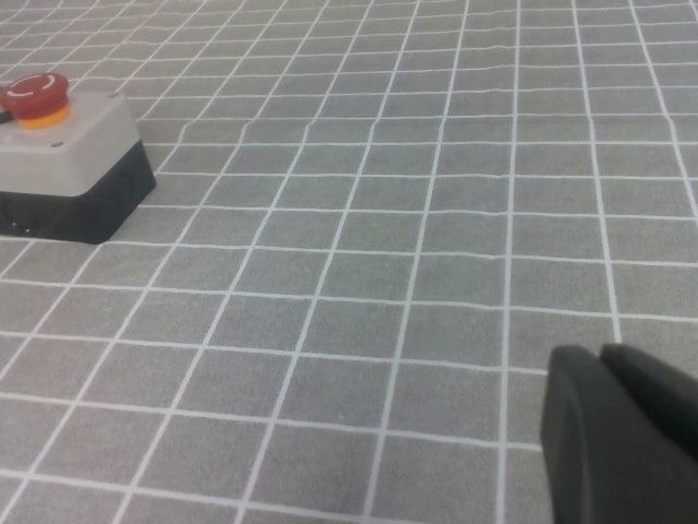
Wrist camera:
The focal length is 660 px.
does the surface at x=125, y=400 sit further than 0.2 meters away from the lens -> Yes.
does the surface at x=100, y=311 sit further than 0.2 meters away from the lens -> Yes.
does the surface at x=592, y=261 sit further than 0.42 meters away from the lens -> No.
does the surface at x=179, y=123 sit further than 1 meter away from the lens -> No.
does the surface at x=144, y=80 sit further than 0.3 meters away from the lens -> Yes.
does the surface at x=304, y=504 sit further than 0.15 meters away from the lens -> Yes.
